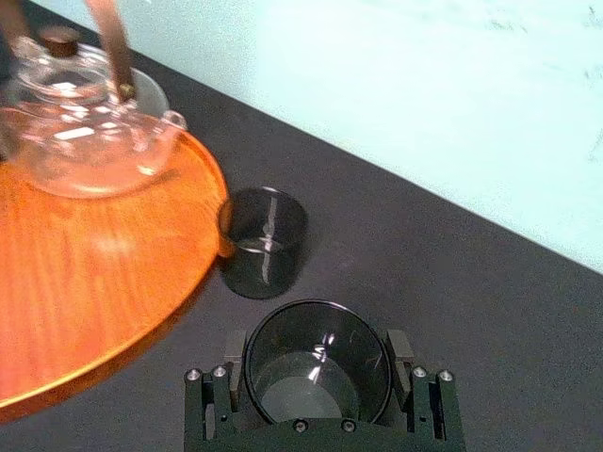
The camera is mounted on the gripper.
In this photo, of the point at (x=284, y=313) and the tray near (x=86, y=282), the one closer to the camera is the point at (x=284, y=313).
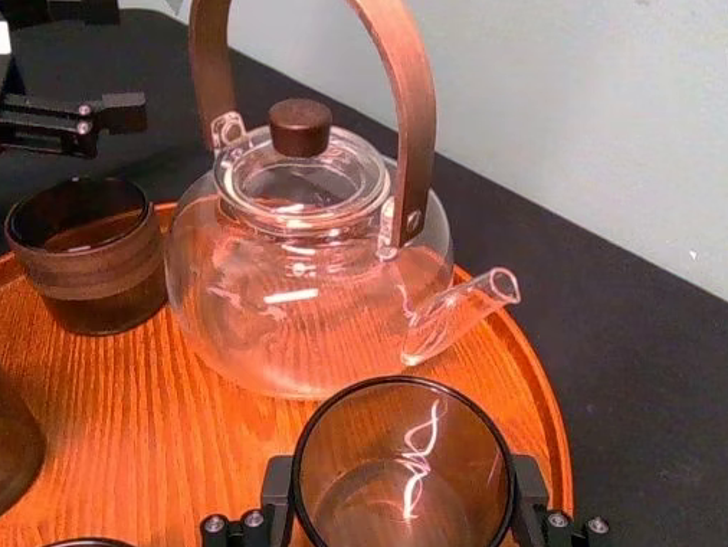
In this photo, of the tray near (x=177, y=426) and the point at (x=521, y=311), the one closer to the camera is the tray near (x=177, y=426).
